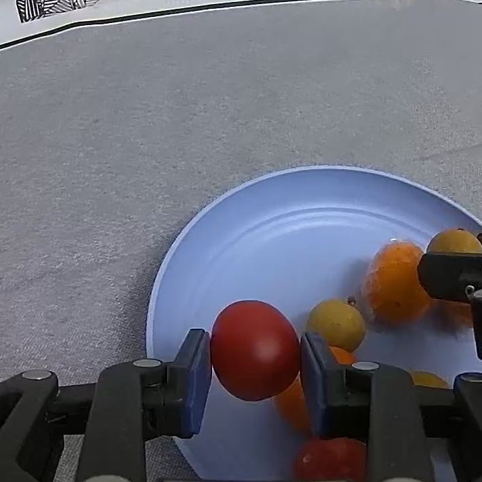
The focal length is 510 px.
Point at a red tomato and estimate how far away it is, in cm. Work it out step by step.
Pixel: (255, 343)
Edge pixels: (255, 301), (255, 400)
Size in pixels = 400 - 301 = 99 px
True size ≈ 3.1 cm
Distance from the camera = focal length × true size / size in pixels = 510 × 3.1 / 99 = 16.0 cm
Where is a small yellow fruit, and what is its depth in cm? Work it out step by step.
Pixel: (333, 318)
Edge pixels: (313, 307), (362, 340)
Size in pixels = √((362 - 313)² + (340 - 307)²) = 59 px
True size ≈ 2.7 cm
Distance from the camera = focal length × true size / size in pixels = 510 × 2.7 / 59 = 23.3 cm
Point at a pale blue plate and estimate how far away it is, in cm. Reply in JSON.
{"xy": [292, 239], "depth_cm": 26.3}
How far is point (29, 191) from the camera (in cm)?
26.2
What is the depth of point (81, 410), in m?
0.093
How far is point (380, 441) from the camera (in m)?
0.073
